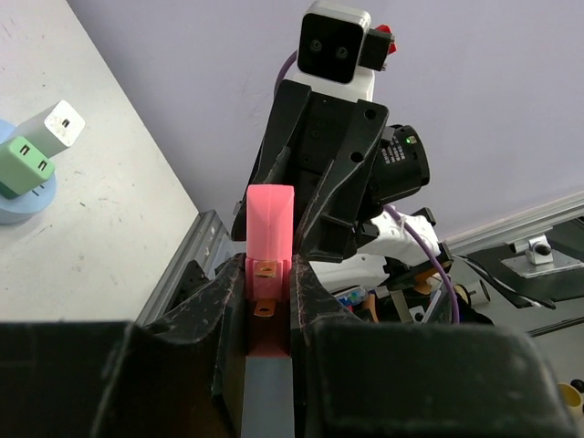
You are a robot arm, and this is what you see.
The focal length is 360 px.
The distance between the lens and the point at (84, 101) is 20.9 inches.
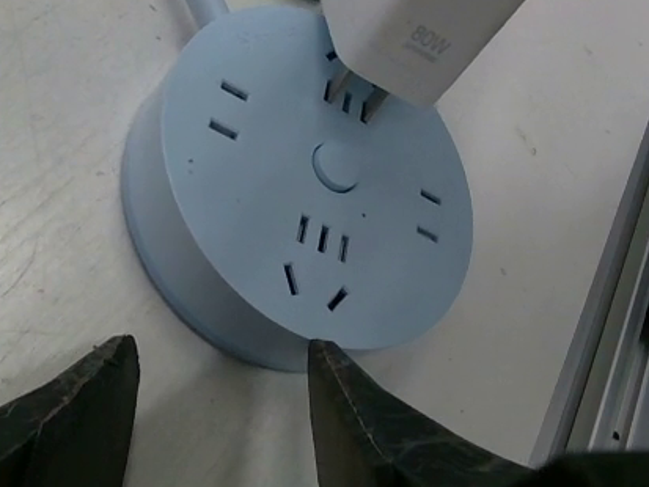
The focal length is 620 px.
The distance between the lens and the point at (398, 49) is 6.2 inches.
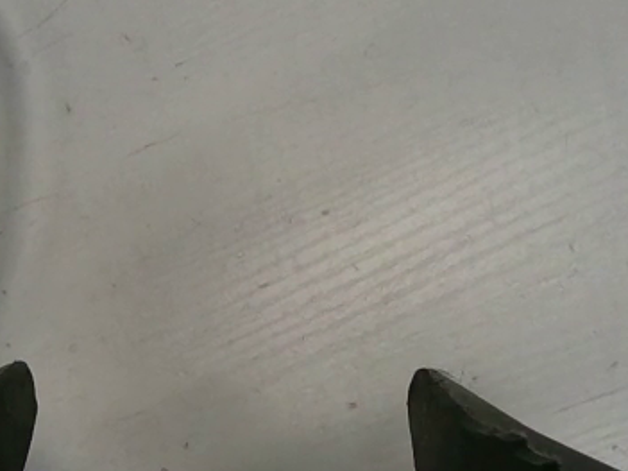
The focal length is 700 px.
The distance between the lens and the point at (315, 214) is 8.5 inches.
